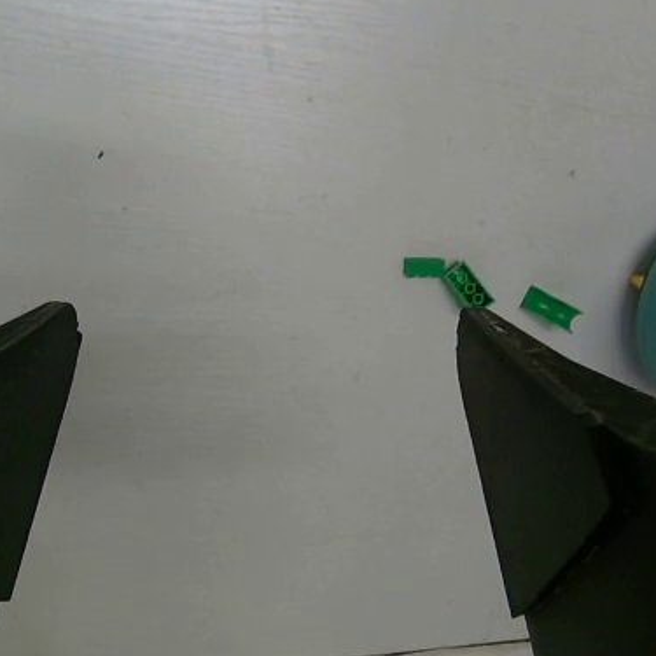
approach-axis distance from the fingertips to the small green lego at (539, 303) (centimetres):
16.9
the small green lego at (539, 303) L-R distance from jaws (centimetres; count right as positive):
16.6
